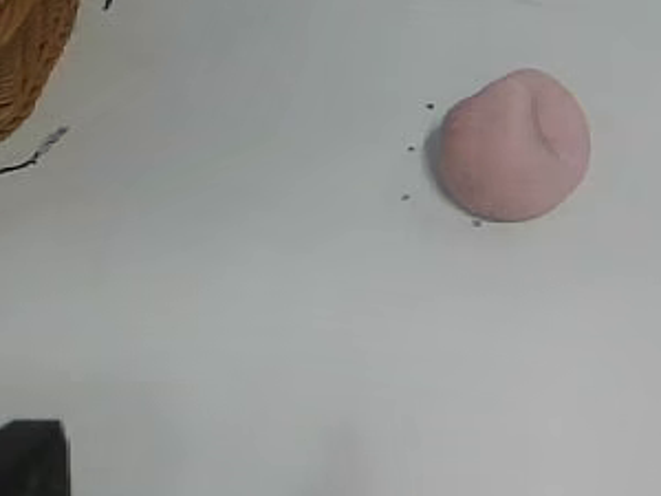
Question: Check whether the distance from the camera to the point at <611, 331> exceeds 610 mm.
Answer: no

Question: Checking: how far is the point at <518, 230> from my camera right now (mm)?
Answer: The camera is 467 mm from the point at <518, 230>.

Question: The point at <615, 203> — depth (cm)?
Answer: I'd say 47.1 cm.

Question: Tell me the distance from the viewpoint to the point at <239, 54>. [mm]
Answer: About 559 mm.

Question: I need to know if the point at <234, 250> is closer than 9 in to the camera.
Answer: no

